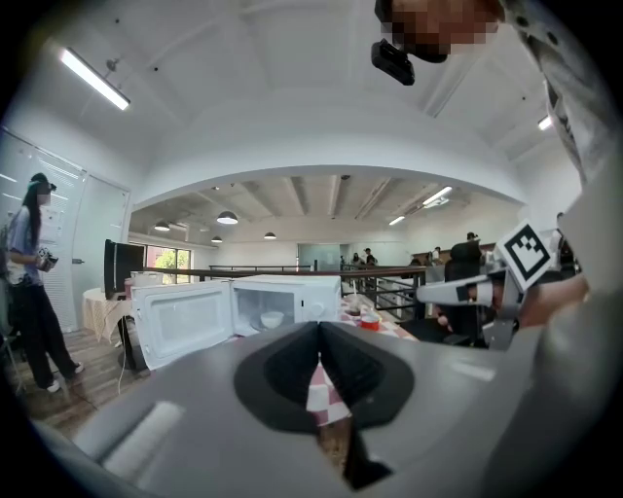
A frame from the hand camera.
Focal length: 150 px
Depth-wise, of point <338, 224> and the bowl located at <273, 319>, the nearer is the bowl located at <273, 319>.
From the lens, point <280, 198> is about 5.22 m away.
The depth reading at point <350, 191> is 4.64 m.
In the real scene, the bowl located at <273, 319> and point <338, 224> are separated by 5.23 m, point to point.
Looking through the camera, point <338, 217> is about 5.53 m away.
